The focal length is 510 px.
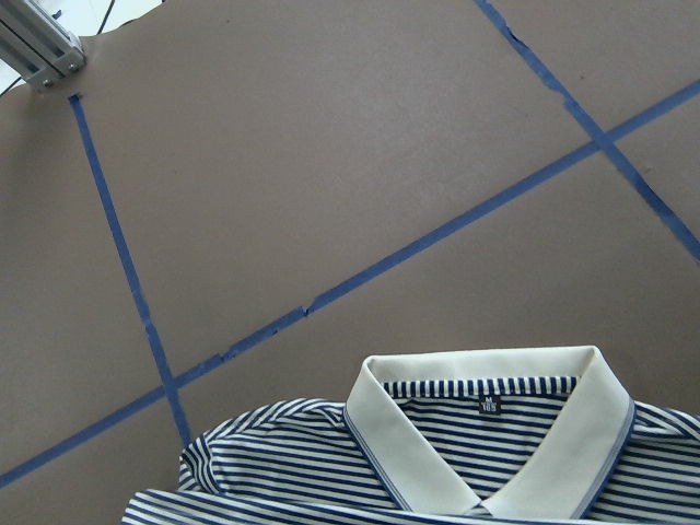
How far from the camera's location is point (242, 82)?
497 mm

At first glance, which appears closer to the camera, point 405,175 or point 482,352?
point 482,352

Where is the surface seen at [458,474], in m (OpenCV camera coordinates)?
(0.072, 0.144, 0.341)

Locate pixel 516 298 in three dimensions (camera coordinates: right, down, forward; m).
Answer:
(0.121, 0.027, 0.369)

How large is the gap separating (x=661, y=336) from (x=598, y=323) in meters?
0.039

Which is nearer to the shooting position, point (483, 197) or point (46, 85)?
point (483, 197)

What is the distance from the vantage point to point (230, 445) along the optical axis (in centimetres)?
37.3

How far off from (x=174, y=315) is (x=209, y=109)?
20.6cm

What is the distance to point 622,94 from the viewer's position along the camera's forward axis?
1.316ft

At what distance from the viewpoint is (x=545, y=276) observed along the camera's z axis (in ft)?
1.211

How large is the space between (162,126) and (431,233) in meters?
0.294

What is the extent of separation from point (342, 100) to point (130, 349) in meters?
0.287

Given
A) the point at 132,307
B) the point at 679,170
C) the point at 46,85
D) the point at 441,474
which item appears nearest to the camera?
the point at 441,474

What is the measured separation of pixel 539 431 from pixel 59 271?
433 mm

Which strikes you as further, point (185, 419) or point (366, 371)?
point (185, 419)

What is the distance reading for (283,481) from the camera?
1.188 ft

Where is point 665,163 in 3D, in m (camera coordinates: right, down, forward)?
(0.234, -0.072, 0.375)

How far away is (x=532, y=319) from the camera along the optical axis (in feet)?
1.188

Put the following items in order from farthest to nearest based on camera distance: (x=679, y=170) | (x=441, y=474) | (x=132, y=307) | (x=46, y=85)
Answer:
(x=46, y=85) > (x=132, y=307) > (x=679, y=170) > (x=441, y=474)

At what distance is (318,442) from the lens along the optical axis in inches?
14.34

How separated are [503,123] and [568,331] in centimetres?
17.7

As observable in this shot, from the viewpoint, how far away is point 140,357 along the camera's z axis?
1.388 feet

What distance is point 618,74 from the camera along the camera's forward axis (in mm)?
408
